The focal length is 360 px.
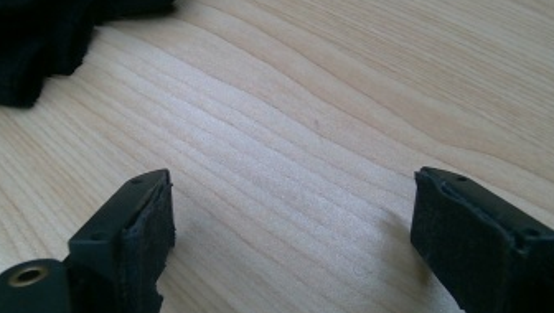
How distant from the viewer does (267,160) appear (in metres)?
0.118

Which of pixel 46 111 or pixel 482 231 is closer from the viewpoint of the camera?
pixel 482 231

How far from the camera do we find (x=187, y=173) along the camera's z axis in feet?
0.374

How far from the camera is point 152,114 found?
0.126 m

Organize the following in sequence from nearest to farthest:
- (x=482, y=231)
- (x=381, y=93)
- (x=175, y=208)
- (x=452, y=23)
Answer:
(x=482, y=231)
(x=175, y=208)
(x=381, y=93)
(x=452, y=23)

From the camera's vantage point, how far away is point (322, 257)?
102 millimetres

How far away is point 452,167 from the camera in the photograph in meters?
0.119

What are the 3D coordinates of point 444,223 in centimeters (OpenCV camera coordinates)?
(3.6, 1.4, 7.8)

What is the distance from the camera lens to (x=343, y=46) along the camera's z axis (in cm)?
14.7

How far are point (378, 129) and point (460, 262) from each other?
62 mm

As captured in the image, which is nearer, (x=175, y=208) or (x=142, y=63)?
(x=175, y=208)

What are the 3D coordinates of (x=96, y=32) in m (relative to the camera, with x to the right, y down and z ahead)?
(-0.076, -0.052, 0.148)

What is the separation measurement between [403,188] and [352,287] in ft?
0.118

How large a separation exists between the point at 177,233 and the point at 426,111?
95mm

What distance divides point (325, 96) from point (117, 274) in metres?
0.096

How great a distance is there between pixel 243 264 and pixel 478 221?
60mm

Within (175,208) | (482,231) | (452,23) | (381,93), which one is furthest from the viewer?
(452,23)

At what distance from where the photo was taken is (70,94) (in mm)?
130

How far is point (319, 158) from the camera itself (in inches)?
4.68

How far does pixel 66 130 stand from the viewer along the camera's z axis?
0.398 feet

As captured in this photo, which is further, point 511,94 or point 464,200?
point 511,94

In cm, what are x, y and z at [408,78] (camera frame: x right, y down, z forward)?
(5.0, -3.0, 13.9)
